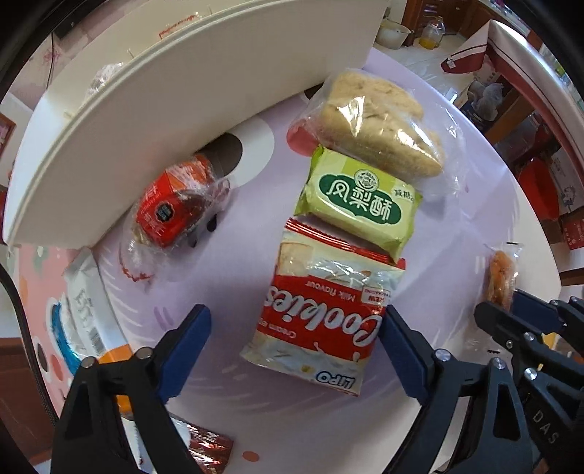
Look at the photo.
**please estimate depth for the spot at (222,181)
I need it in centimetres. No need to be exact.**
12 cm.

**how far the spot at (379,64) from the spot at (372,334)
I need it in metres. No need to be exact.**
0.22 m.

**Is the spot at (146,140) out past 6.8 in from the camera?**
No.

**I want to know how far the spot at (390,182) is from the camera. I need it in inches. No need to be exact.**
4 in.

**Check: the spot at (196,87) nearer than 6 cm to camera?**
No.

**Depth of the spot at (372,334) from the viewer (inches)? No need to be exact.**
4 in.

